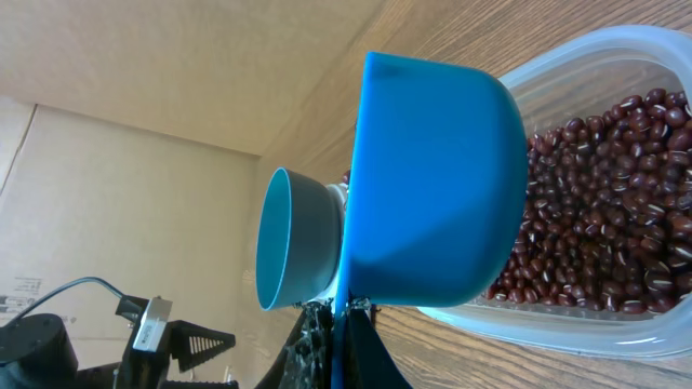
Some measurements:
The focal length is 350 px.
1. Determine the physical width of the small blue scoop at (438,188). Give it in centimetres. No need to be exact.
5 centimetres.
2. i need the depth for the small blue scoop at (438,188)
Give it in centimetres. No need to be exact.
9 centimetres.
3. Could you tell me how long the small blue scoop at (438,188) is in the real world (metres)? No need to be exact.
0.07 metres.
